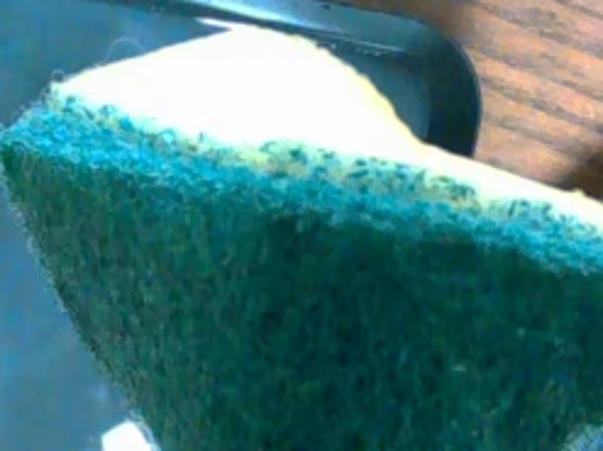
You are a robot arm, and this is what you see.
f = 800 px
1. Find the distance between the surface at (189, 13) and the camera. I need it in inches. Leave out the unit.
9.9
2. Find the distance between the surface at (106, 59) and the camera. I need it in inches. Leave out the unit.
10.1
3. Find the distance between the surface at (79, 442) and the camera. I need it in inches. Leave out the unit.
10.6
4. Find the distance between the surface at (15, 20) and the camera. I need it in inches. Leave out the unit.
10.0
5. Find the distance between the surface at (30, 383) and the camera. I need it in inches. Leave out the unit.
10.5
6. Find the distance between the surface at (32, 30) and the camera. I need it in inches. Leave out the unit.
10.0
